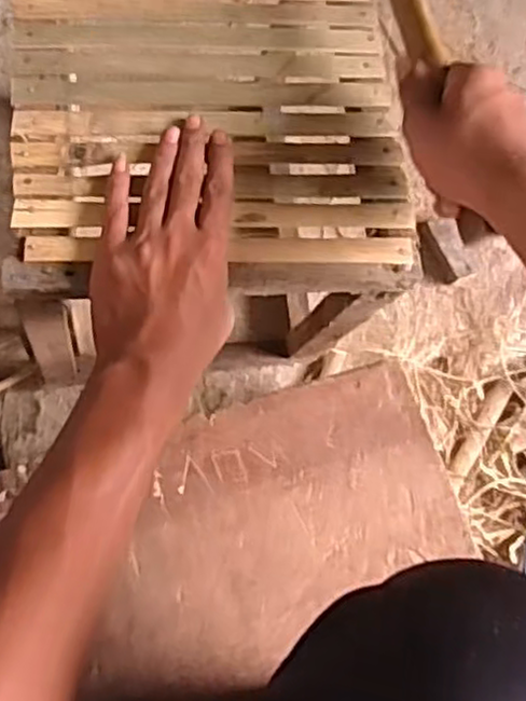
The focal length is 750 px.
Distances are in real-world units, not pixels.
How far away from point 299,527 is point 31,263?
0.274 m

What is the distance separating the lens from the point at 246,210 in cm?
47.1

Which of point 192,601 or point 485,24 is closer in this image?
point 192,601

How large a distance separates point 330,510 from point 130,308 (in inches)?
9.34

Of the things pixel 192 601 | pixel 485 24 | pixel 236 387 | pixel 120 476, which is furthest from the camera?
pixel 485 24

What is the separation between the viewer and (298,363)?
792 mm

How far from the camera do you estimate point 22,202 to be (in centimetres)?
44.6

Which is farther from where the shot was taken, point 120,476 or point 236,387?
point 236,387

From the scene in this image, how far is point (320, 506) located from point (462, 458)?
0.285 meters

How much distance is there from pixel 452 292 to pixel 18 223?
1.697 feet

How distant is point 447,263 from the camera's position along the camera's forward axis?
81.6 centimetres

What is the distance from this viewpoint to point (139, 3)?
49.4 centimetres

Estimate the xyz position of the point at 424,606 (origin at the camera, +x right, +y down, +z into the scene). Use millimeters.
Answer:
(54, 86, 292)

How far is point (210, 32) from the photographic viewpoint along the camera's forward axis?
1.638 ft

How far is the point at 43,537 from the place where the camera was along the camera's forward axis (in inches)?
13.49

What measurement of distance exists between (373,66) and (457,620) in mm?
371

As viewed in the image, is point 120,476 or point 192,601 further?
point 192,601

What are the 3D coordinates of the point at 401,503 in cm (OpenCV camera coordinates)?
(9.6, 10.4, 58.9)

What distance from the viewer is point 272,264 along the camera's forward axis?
1.546 feet

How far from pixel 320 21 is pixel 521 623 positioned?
400 millimetres

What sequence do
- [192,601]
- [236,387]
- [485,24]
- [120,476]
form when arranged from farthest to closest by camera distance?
1. [485,24]
2. [236,387]
3. [192,601]
4. [120,476]

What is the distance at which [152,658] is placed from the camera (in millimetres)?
538

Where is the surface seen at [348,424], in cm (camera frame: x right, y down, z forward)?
(6.1, 5.0, 59.1)
